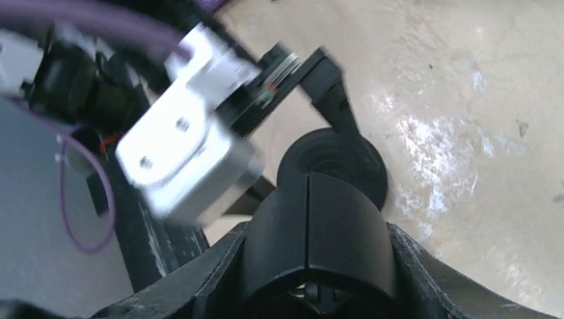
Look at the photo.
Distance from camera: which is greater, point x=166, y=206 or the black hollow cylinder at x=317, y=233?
point x=166, y=206
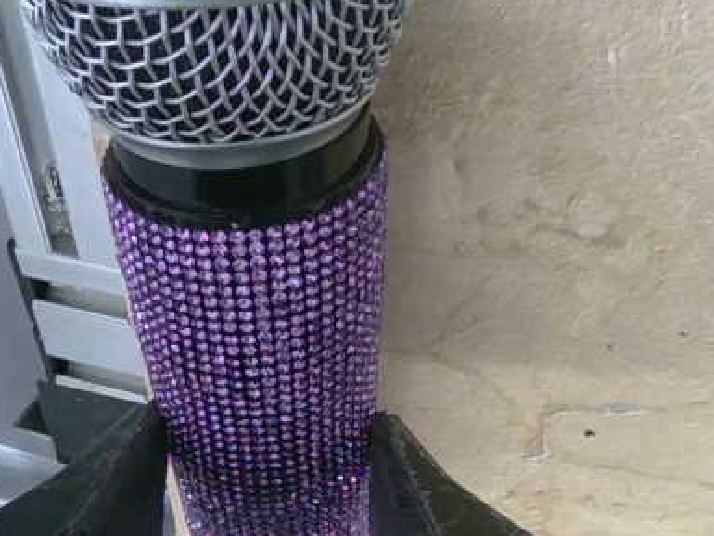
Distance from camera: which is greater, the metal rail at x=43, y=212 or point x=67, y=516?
metal rail at x=43, y=212
